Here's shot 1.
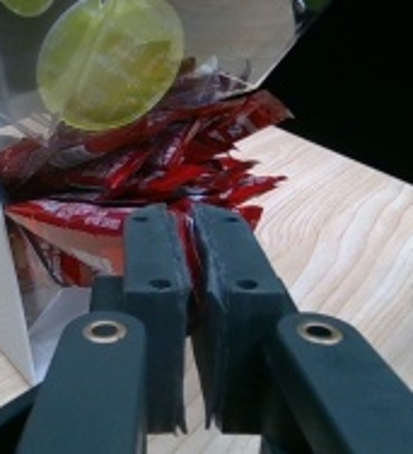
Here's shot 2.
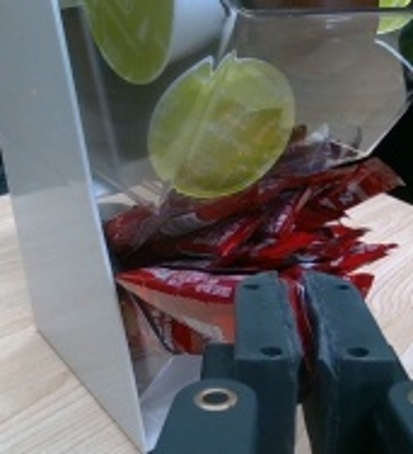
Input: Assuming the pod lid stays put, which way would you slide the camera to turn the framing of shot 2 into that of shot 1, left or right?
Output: Right
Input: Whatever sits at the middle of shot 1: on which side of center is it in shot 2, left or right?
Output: Right
